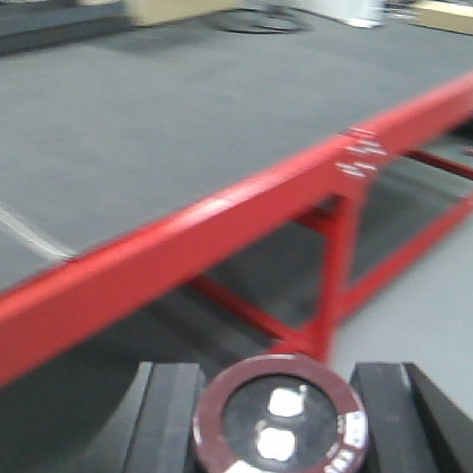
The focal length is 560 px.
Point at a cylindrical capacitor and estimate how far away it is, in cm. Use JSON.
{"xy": [280, 423], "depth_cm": 9.8}
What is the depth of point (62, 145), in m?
0.968
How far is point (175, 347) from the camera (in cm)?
156.9
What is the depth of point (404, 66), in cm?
135.9
